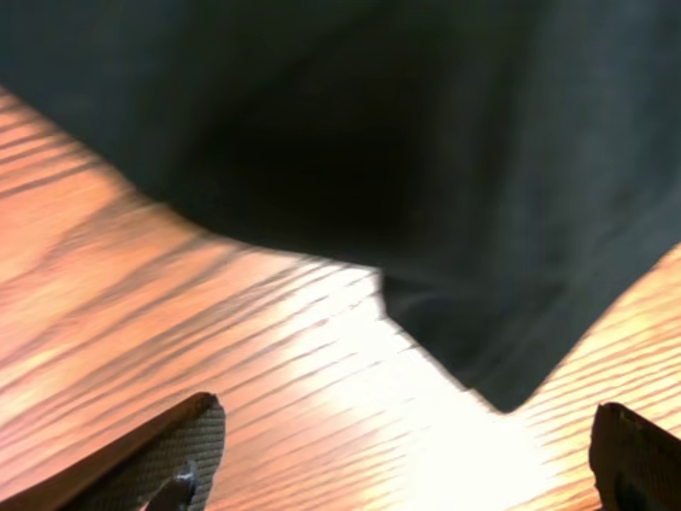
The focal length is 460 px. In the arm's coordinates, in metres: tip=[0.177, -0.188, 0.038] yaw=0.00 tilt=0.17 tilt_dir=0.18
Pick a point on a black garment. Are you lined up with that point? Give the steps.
Black garment: at (483, 146)
Going straight down, the gripper lands at: (380, 300)
Error right in the picture ≈ 0.028 m
Error up in the picture ≈ 0.046 m
Picture right, in the arm's axes = (cos(yaw), sin(yaw)) = (cos(0.00), sin(0.00)) = (1.000, 0.000)
Picture up, in the arm's axes = (-sin(yaw), cos(yaw)) = (0.000, 1.000)
Move = error right × picture right + error up × picture up = 0.028 × (1.000, 0.000) + 0.046 × (0.000, 1.000) = (0.028, 0.046) m
Goal = tip + move = (0.177, -0.188) + (0.028, 0.046) = (0.205, -0.142) m
Distance to move = √(0.028² + 0.046²) = 0.054 m
Lined up (within 0.02 m)? 0.054 ≥ 0.02, so no
